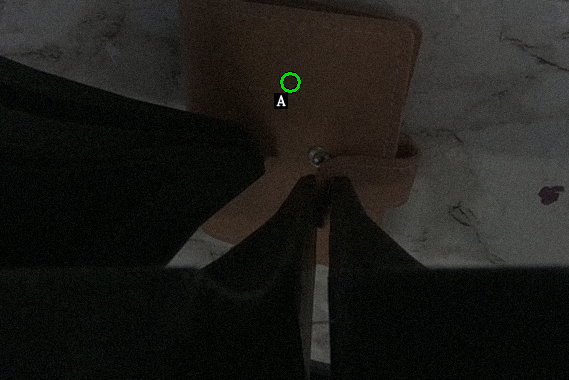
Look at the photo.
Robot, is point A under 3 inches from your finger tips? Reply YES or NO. YES
